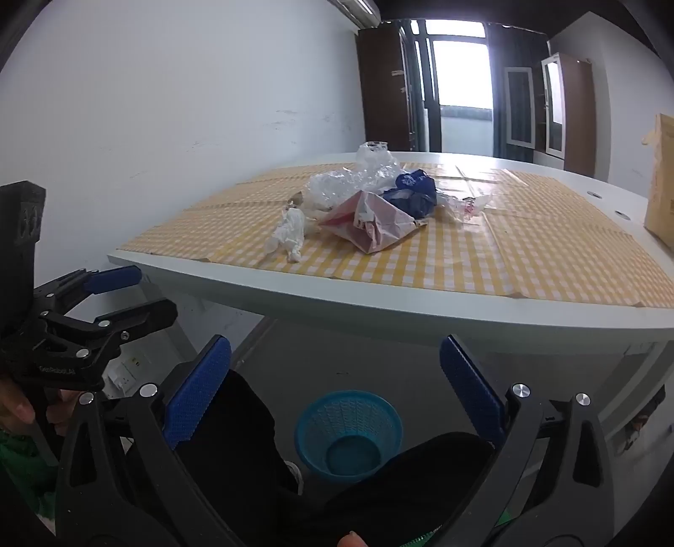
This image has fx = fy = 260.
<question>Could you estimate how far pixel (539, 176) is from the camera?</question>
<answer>69.2 centimeters, roughly.</answer>
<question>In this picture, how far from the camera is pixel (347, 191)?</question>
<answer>Pixel (347, 191) sits about 33.3 centimeters away.</answer>
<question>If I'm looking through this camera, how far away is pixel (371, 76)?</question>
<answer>It's about 202.2 centimeters away.</answer>
